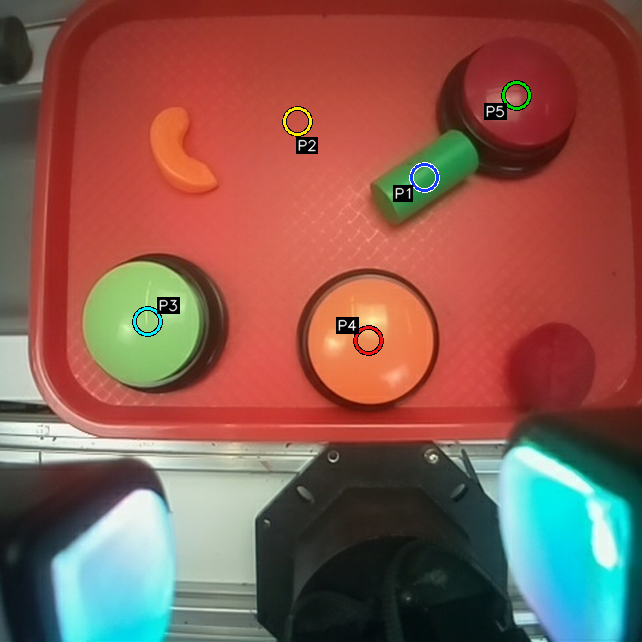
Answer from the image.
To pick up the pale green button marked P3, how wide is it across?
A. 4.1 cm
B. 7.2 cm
B
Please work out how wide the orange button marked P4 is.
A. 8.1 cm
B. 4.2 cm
A
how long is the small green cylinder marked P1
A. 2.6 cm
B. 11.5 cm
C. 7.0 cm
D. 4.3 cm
C
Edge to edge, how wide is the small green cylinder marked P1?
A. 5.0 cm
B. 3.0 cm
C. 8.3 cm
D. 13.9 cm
B
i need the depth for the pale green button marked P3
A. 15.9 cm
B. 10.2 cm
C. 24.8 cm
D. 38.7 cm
C
